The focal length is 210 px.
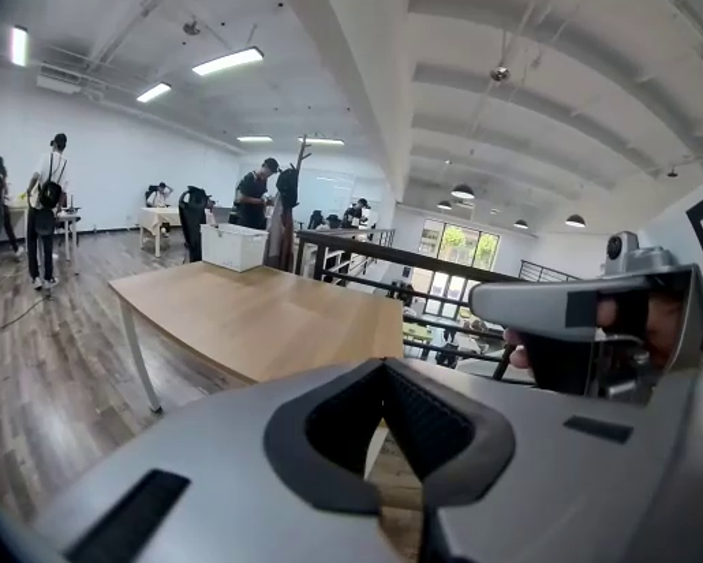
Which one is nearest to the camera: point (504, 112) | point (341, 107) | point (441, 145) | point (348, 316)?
point (348, 316)

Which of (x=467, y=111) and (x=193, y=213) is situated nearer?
(x=193, y=213)

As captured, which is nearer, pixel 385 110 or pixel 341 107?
pixel 385 110

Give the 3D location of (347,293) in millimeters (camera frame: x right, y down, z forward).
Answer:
(-24, 65, 1145)

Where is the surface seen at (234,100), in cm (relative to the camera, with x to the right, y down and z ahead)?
(-266.2, -372.4, 317.1)

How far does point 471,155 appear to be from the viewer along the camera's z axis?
3800mm

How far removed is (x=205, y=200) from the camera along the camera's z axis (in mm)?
1315

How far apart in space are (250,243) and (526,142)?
16.843 ft

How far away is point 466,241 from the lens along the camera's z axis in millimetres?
4898

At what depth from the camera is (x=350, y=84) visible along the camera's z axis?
1.098 m

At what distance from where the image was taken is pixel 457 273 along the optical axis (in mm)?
1125

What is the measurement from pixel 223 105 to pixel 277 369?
573.0cm

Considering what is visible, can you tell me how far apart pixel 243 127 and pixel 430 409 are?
660.9 centimetres

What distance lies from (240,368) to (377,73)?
82.62 inches

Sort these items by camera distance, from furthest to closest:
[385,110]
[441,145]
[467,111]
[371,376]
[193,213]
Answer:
[441,145] → [467,111] → [385,110] → [193,213] → [371,376]

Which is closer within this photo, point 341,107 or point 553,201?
point 341,107

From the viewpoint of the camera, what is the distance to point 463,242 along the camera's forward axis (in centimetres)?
491.9

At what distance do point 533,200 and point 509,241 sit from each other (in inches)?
56.30

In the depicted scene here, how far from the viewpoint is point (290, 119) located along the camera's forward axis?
4.000 m

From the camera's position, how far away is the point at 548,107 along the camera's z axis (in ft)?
5.200

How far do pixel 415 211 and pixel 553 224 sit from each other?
409.9 cm

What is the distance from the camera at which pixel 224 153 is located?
4.619m

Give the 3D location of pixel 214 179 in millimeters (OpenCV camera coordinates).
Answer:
(-3748, -2607, 4698)
